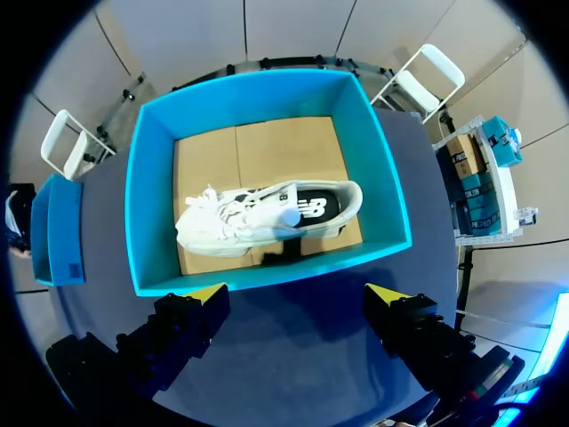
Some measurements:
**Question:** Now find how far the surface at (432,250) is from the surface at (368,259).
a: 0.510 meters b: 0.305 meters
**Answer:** b

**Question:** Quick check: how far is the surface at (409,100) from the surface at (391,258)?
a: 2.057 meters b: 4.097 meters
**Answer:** a

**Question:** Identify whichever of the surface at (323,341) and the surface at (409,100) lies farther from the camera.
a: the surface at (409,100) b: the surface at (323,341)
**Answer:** a

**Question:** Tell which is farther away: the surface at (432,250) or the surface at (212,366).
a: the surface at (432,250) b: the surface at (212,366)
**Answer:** a

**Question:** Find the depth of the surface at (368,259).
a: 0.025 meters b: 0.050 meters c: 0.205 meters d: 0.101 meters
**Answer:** c

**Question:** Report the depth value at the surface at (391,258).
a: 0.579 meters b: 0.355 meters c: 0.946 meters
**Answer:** b

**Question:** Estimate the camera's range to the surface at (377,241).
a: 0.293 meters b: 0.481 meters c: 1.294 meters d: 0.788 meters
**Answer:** a

